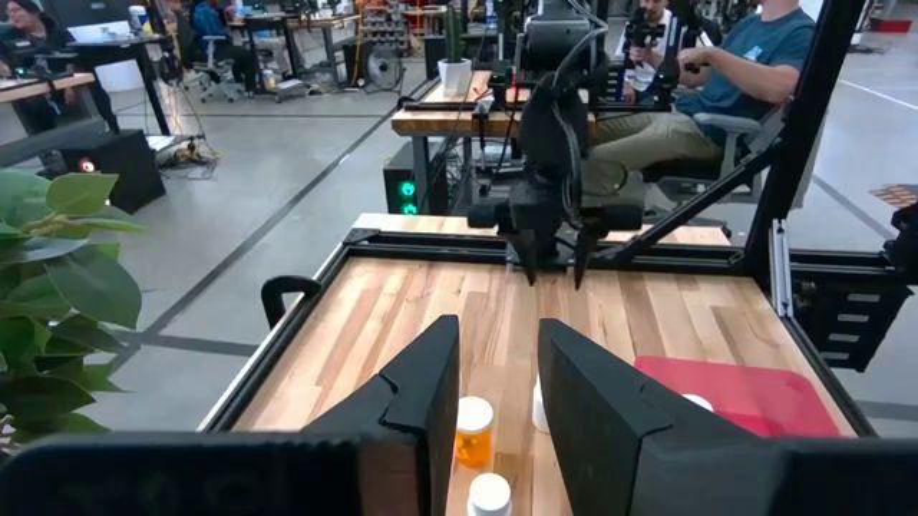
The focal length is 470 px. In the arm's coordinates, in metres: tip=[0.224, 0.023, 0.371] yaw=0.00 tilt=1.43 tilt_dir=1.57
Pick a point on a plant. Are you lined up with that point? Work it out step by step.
Plant: at (68, 288)
Spot straight below the gripper: below the picture
Error right in the picture: about -0.155 m
Error up in the picture: about 0.057 m
Picture right, in the arm's axes = (cos(yaw), sin(yaw)) = (cos(0.00), sin(0.00)) = (1.000, 0.000)
Picture up, in the arm's axes = (-sin(yaw), cos(yaw)) = (0.000, 1.000)
Move = error right * picture right + error up * picture up = -0.155 * (1.000, 0.000) + 0.057 * (0.000, 1.000) = (-0.155, 0.057) m
Target = tip + move = (0.224, 0.023) + (-0.155, 0.057) = (0.069, 0.080) m
Distance to move = sqrt((-0.155)^2 + 0.057^2) = 0.165 m
Lined up (within 0.02 m)? 0.165 >= 0.02, so no
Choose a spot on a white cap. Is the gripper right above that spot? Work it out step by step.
White cap: at (476, 413)
Spot straight below the gripper: below the picture
Error right in the picture: about -0.008 m
Error up in the picture: about 0.268 m
Picture right, in the arm's axes = (cos(yaw), sin(yaw)) = (cos(0.00), sin(0.00)) = (1.000, 0.000)
Picture up, in the arm's axes = (-sin(yaw), cos(yaw)) = (0.000, 1.000)
Move = error right * picture right + error up * picture up = -0.008 * (1.000, 0.000) + 0.268 * (0.000, 1.000) = (-0.008, 0.268) m
Target = tip + move = (0.224, 0.023) + (-0.008, 0.268) = (0.216, 0.291) m
Distance to move = sqrt((-0.008)^2 + 0.268^2) = 0.268 m
Lined up (within 0.02 m)? 0.268 >= 0.02, so no
